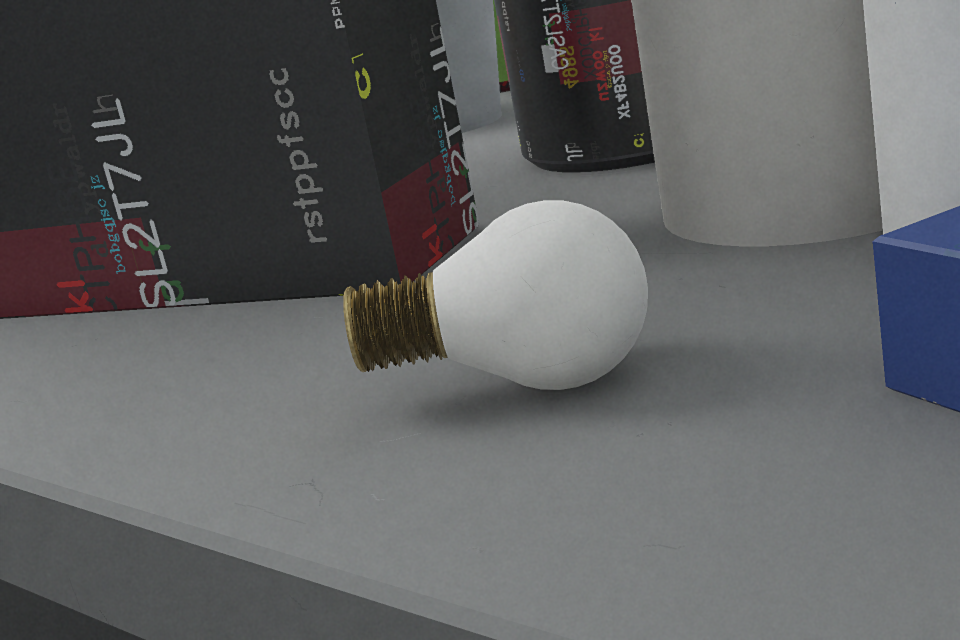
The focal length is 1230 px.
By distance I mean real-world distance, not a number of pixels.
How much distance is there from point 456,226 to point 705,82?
0.09 metres

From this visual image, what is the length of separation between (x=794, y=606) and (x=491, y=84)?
394 mm

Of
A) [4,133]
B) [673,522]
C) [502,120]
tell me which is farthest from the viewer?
[502,120]

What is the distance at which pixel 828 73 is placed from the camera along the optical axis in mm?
274

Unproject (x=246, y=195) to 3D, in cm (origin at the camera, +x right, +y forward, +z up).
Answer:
(-6.0, 31.7, 3.2)

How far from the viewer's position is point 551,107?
15.58 inches

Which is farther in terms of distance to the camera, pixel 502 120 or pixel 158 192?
pixel 502 120

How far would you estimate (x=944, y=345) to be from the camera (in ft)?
0.62

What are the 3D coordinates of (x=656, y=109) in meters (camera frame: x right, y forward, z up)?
(0.044, 0.305, 0.052)

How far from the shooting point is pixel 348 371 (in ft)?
0.86

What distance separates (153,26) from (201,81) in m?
0.02

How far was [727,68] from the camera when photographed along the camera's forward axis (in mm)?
280

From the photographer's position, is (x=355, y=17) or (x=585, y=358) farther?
(x=355, y=17)

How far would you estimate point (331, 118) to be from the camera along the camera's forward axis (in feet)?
0.98

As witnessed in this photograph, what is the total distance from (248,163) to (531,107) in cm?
12.1

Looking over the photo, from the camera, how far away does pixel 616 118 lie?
38.7 centimetres

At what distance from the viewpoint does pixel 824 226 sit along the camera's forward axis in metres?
0.28
